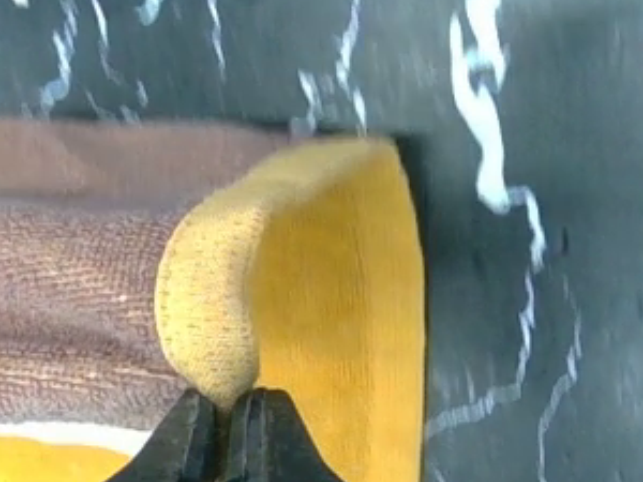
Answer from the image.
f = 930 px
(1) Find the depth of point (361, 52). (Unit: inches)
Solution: 9.1 in, roughly.
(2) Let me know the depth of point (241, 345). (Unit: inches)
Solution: It's roughly 5.7 in from the lens.
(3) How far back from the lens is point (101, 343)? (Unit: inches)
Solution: Close to 6.6 in.
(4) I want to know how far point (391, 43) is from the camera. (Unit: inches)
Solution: The camera is 9.0 in from point (391, 43).
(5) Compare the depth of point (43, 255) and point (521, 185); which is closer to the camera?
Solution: That's point (43, 255).
